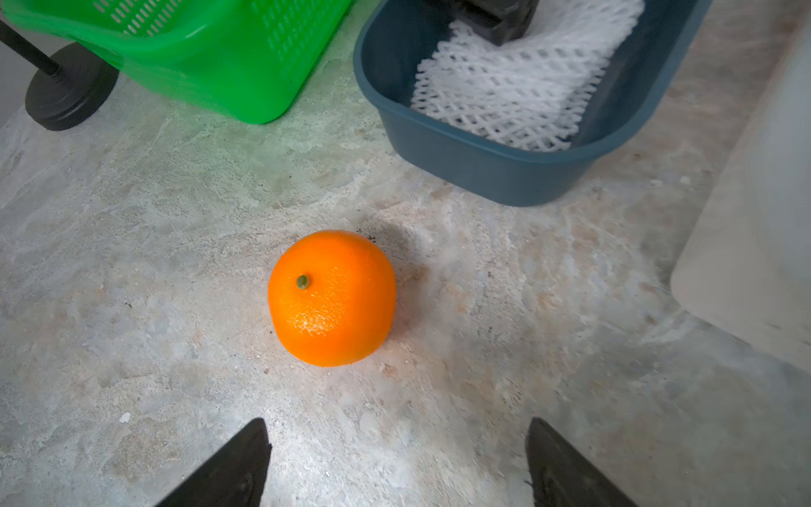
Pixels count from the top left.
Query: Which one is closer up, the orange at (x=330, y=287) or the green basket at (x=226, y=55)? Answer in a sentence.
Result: Of the orange at (x=330, y=287) and the green basket at (x=226, y=55), the shallower in depth is the orange.
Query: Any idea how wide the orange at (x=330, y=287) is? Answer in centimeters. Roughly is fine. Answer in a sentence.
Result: The width across the orange at (x=330, y=287) works out to 7 cm.
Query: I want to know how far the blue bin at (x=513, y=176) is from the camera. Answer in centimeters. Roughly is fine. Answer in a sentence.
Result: The blue bin at (x=513, y=176) has a depth from the camera of 16 cm.
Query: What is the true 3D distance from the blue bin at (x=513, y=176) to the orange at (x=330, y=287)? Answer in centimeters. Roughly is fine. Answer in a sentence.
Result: Taking depth into account, the blue bin at (x=513, y=176) and the orange at (x=330, y=287) are 11 cm apart.
